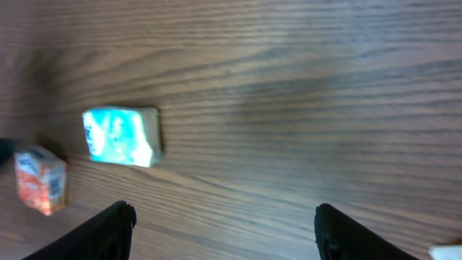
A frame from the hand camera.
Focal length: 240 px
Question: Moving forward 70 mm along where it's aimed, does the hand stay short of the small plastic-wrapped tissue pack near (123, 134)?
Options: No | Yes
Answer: Yes

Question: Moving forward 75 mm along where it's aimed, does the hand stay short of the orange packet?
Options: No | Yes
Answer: Yes

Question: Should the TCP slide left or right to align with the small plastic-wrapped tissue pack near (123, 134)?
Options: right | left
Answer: left

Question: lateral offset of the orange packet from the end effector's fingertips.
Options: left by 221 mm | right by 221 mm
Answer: left by 221 mm

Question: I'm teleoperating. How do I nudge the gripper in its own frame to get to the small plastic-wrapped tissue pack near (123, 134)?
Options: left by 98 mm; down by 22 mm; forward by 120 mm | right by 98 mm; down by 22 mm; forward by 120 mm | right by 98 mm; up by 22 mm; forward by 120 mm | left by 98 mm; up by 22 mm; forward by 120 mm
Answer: left by 98 mm; down by 22 mm; forward by 120 mm

